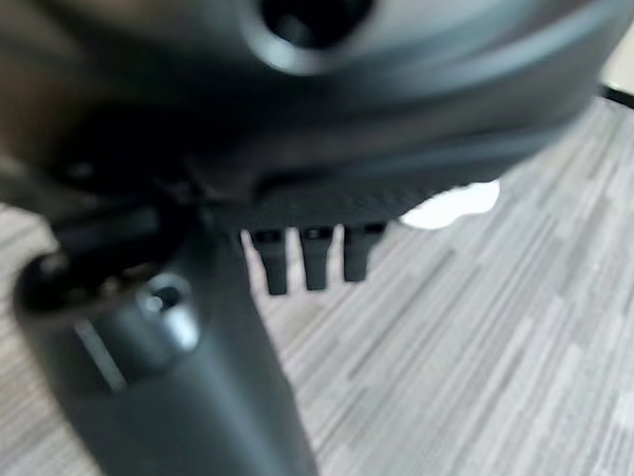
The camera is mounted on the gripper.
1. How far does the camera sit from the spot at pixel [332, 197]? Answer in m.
0.067 m.
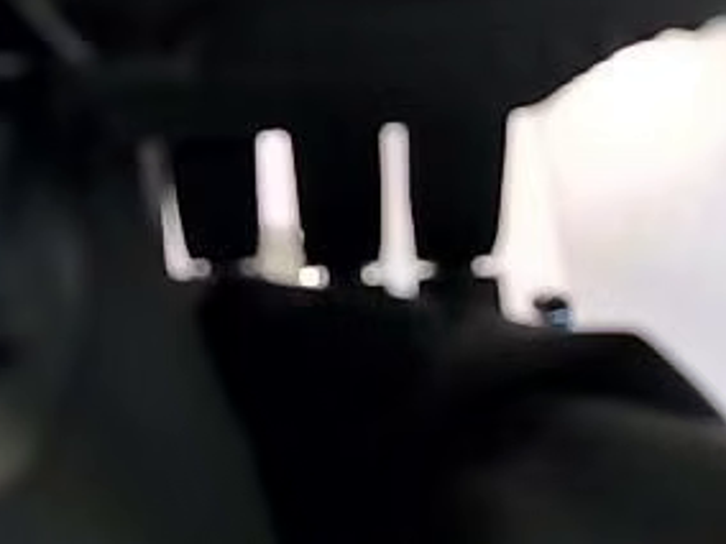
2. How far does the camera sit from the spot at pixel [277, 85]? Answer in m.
0.069 m.
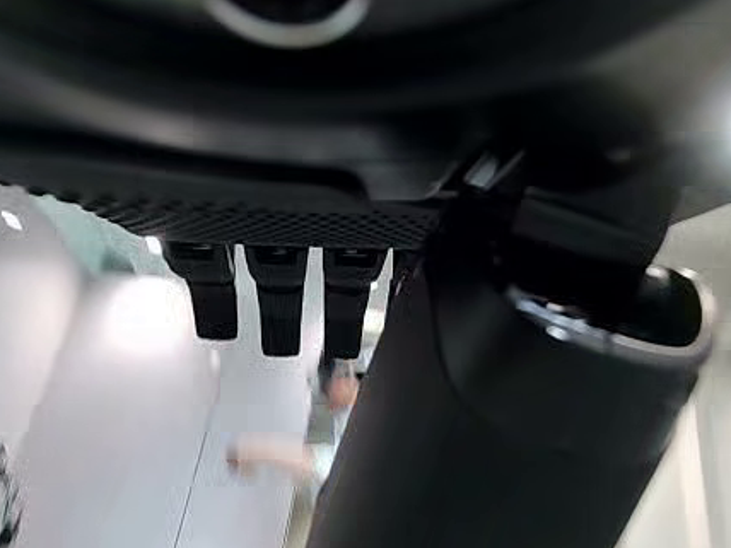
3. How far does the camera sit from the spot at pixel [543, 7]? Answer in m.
0.051 m.
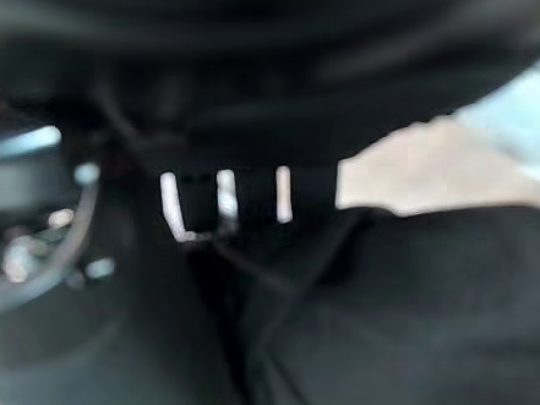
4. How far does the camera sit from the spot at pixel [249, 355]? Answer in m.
0.080 m.
